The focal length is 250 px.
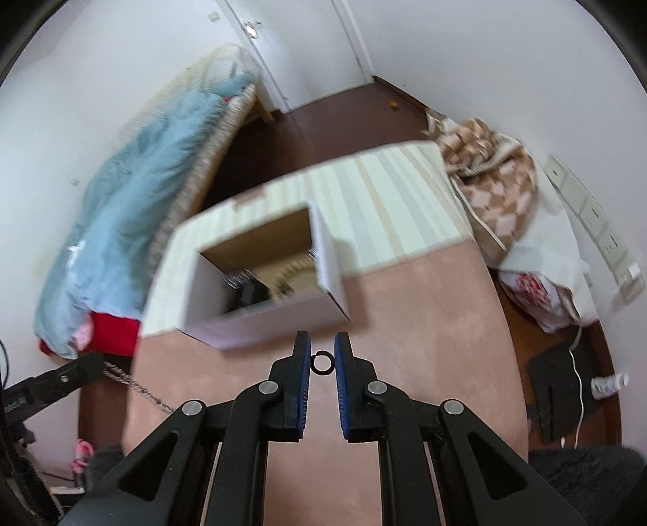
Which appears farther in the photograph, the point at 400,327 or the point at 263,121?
the point at 263,121

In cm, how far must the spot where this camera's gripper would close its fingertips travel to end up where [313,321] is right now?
12.6

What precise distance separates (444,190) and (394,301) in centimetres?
18.5

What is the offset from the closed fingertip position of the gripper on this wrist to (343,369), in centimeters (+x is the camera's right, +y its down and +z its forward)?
(0.7, 0.0, -3.7)

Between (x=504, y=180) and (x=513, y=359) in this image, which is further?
(x=504, y=180)

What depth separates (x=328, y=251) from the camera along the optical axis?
0.833 feet

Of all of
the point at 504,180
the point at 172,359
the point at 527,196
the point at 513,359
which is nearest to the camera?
the point at 513,359

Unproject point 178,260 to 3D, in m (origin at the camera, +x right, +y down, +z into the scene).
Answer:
(-0.297, -0.030, 0.456)

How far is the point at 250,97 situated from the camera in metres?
1.425

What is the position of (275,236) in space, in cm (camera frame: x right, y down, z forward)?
(-5.9, -4.9, 30.9)

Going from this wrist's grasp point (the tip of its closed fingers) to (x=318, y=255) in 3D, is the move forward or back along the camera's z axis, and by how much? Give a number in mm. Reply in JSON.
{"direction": "forward", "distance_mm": 95}

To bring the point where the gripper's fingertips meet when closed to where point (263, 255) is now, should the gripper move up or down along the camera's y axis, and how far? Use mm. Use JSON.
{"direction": "up", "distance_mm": 64}

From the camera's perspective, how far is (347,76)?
177.6 cm

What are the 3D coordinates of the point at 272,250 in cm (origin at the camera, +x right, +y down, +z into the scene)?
(-6.6, -3.3, 32.8)

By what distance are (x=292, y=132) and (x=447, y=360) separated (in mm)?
1902

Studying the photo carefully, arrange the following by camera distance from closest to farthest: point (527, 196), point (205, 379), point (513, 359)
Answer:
point (513, 359) < point (205, 379) < point (527, 196)

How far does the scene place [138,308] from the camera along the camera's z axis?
0.455 metres

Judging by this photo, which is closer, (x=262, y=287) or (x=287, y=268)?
(x=262, y=287)

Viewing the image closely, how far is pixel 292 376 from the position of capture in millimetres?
87

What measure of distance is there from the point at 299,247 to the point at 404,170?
20.6 centimetres

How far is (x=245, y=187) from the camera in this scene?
4.713 feet

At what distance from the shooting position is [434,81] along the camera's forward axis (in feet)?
2.889

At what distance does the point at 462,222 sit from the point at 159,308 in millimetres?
519

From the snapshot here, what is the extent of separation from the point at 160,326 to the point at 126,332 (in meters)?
0.336

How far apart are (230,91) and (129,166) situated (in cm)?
96.8

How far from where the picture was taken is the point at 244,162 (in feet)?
5.448

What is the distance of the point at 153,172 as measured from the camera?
591 mm
